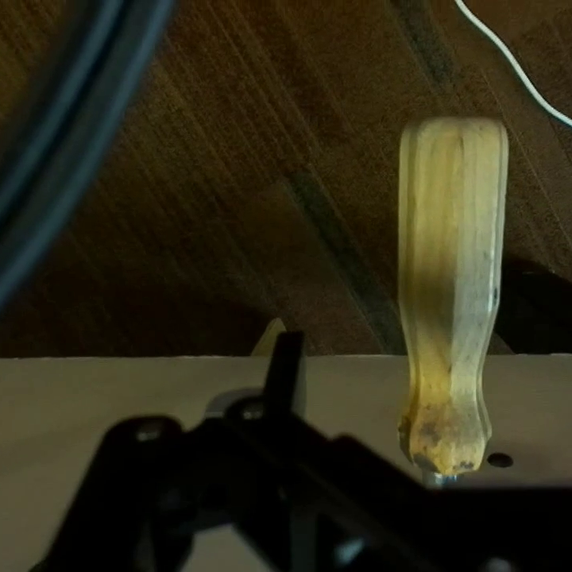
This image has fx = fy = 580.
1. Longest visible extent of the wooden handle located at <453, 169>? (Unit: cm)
approximately 12.2 centimeters
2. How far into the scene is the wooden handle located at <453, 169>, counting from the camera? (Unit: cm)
approximately 18.4 centimeters
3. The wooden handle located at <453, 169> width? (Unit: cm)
approximately 3.4 centimeters
